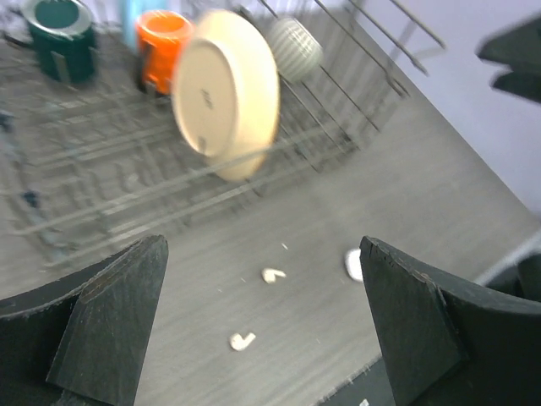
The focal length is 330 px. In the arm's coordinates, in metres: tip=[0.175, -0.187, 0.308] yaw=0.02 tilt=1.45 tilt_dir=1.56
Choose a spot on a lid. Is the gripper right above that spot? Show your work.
Lid: at (205, 101)
Where the gripper would land: (206, 350)
Gap right in the image ≈ -0.037 m
Gap up in the image ≈ 0.250 m
Image right, in the arm's axes = (cos(yaw), sin(yaw)) = (cos(0.02), sin(0.02)) = (1.000, 0.020)
Image up, in the arm's axes = (-sin(yaw), cos(yaw)) = (-0.020, 1.000)
Move = gap right × image right + gap up × image up = -0.037 × (1.000, 0.020) + 0.250 × (-0.020, 1.000) = (-0.042, 0.249) m
Goal = tip + move = (0.175, -0.187) + (-0.042, 0.249) = (0.133, 0.062) m
Length of the move = √((-0.042)² + 0.249²) = 0.253 m
Lined up (within 0.02 m)? 0.253 ≥ 0.02, so no
